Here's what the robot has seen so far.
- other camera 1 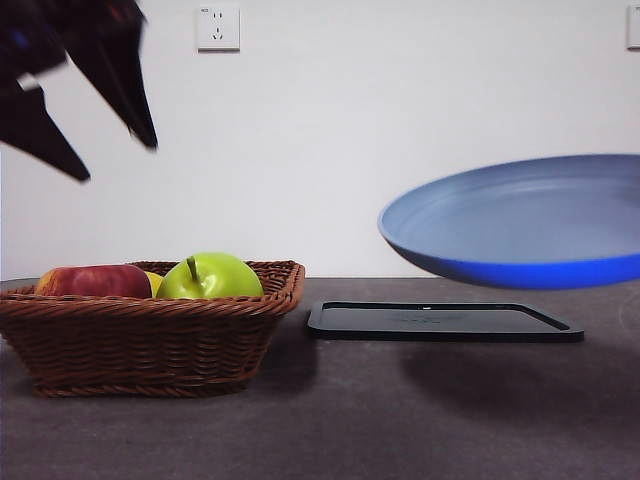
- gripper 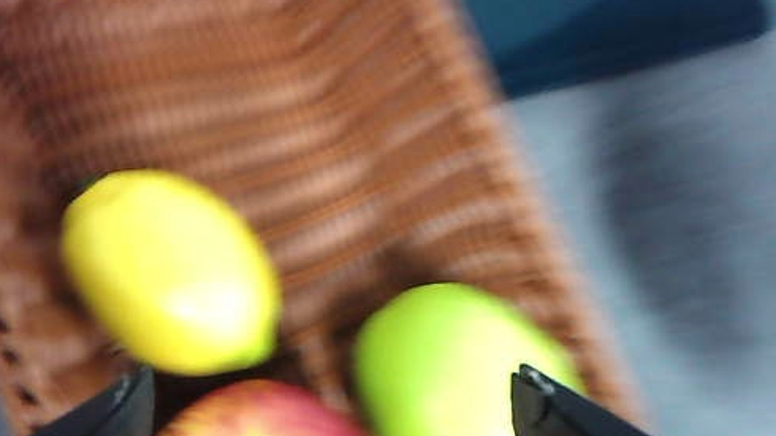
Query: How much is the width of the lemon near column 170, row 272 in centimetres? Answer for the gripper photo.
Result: roughly 7.9 cm
